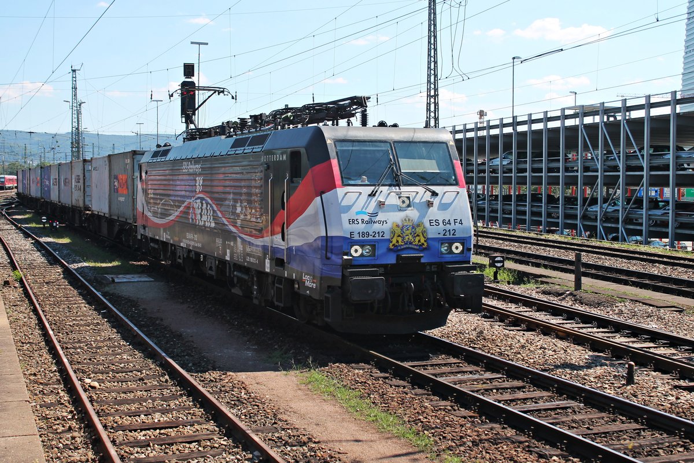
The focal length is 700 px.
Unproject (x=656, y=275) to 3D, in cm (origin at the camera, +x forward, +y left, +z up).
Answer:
(1709, -760, -107)

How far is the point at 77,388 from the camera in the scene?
834cm

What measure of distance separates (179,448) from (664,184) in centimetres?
3093

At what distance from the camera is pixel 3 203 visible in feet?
212

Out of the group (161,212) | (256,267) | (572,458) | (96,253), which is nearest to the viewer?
(572,458)

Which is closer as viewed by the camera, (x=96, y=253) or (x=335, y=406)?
(x=335, y=406)

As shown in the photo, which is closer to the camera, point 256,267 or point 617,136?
point 256,267

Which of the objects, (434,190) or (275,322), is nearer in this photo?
(434,190)

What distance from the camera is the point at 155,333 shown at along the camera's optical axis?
12.0m

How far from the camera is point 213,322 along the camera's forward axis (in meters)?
12.9

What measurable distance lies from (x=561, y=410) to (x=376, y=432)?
6.80ft

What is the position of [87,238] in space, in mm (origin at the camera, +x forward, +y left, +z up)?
(31250, 11684, -325)

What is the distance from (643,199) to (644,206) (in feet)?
10.4

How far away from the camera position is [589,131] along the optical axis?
115 feet

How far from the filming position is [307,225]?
10.1m

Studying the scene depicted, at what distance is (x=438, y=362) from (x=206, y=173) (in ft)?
23.4

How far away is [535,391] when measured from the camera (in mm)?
8109

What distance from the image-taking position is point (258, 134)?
12102mm

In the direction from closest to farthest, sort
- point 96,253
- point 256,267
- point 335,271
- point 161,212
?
point 335,271
point 256,267
point 161,212
point 96,253

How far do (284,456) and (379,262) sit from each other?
13.0ft

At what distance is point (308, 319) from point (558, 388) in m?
4.43

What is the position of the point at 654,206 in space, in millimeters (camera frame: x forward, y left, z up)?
(31391, -13904, 1136)

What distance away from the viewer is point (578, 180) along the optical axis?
34062 millimetres
